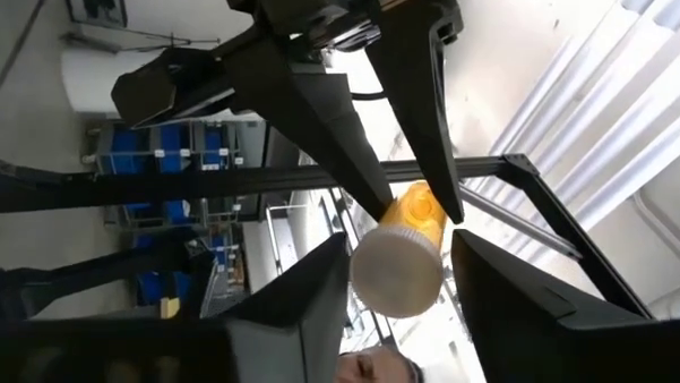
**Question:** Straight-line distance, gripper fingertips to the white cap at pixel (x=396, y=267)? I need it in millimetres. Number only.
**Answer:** 12

